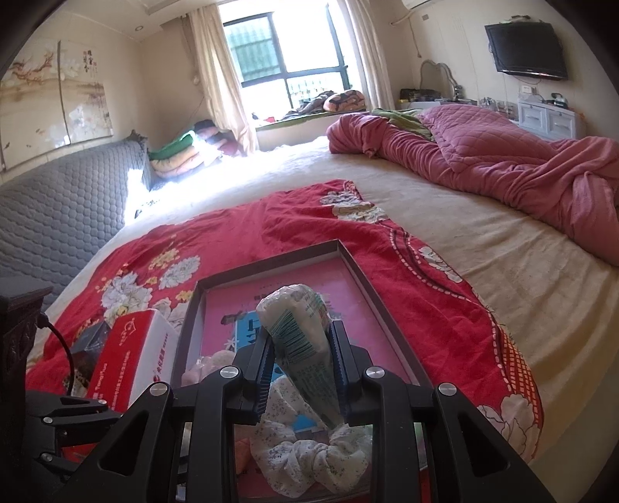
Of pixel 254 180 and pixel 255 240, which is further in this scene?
pixel 254 180

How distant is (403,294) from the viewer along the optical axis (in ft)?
0.862

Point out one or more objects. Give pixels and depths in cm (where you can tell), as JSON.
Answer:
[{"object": "white tissue pack", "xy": [300, 332], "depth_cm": 10.3}, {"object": "pink quilt", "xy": [503, 163]}]

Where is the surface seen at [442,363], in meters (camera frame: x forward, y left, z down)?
(0.178, -0.125, 0.090)

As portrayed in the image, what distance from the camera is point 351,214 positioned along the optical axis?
0.479 meters

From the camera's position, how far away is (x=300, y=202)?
23.17 inches

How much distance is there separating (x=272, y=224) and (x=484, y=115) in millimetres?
851

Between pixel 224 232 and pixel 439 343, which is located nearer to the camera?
pixel 439 343

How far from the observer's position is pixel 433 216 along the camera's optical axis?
0.407m

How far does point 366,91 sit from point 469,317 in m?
3.111

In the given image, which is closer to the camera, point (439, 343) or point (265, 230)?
point (439, 343)

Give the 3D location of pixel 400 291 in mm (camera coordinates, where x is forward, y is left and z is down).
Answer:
(267, -114, 32)

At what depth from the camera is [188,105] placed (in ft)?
6.808

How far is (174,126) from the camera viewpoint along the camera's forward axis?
7.084 ft

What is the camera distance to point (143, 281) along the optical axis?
1.509 ft

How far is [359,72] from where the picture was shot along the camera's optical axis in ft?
7.159

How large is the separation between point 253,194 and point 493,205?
701mm

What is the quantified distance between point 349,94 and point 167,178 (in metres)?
2.328
